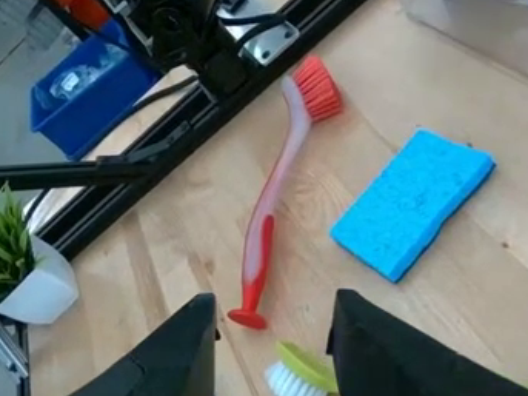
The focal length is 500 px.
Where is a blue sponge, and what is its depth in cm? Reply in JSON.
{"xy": [388, 228], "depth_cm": 34.0}
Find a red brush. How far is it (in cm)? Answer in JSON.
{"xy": [313, 97], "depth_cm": 44.1}
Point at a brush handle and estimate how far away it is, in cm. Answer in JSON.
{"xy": [257, 248], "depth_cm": 39.1}
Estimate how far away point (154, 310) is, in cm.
45.9
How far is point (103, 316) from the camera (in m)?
0.500
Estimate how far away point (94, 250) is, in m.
0.569
